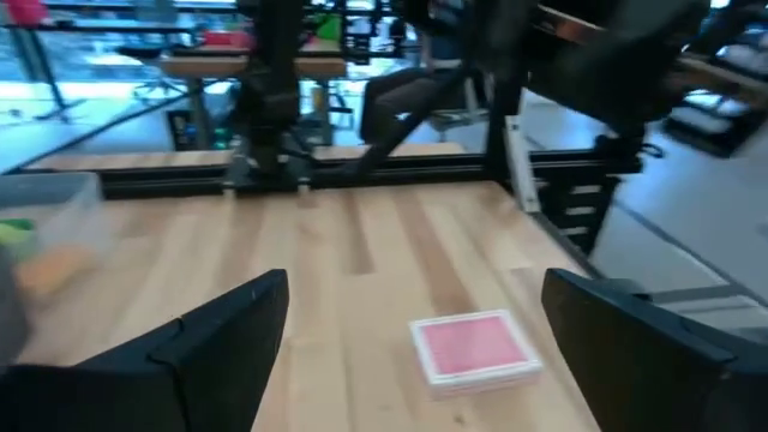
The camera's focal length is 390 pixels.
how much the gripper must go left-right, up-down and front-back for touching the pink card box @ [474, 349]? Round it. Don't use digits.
Right by six centimetres, down by fifteen centimetres and forward by sixteen centimetres
